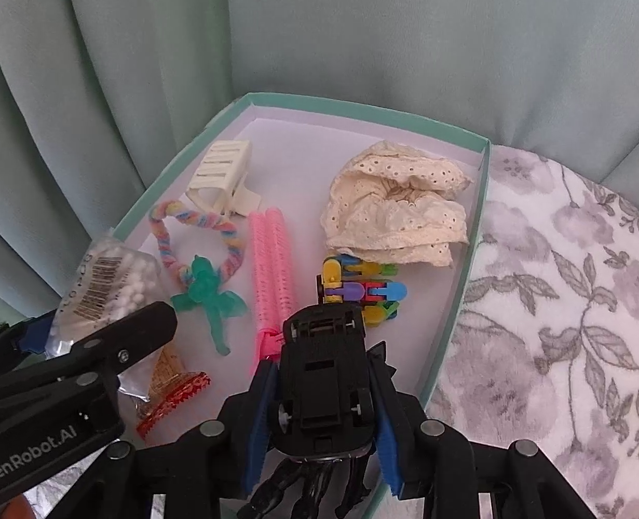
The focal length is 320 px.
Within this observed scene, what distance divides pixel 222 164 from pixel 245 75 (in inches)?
6.89

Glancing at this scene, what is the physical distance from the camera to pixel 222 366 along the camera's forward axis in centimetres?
17.2

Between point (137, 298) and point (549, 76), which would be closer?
point (137, 298)

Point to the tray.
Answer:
(459, 282)

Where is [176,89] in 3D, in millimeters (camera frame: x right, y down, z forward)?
(-134, -165, 251)

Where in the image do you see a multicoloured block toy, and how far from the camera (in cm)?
(363, 290), 15.2 cm

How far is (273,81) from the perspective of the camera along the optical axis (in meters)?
0.295

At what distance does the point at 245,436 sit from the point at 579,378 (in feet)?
0.648

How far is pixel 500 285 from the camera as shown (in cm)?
18.3

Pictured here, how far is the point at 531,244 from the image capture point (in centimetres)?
19.6

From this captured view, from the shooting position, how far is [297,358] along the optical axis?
0.362ft

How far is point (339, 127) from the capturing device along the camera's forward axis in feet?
0.910

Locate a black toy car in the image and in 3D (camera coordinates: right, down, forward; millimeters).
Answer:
(322, 380), at (1, 40, 102)

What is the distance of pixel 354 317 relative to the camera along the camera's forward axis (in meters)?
0.126

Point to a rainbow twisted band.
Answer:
[176, 230]

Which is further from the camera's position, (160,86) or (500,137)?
(500,137)

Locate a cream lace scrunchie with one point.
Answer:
[394, 209]

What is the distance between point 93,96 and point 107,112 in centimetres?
2.5

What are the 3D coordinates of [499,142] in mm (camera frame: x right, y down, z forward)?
(168, -113, 253)

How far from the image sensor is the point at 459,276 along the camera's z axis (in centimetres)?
18.5

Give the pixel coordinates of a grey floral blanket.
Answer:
(596, 334)

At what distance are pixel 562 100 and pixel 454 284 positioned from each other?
18.9cm
